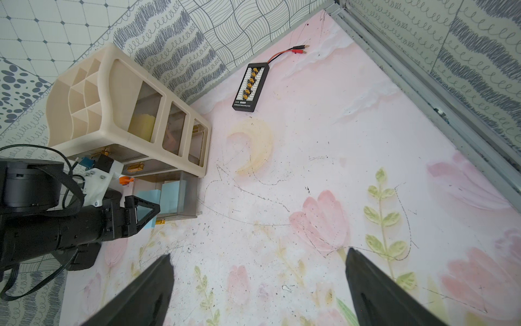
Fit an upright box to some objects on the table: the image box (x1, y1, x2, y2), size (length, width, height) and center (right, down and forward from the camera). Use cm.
black parallel charging board: [232, 62, 269, 112], [14.2, 6.8, 1.9], [-2.6, -20.1, 52.4] cm

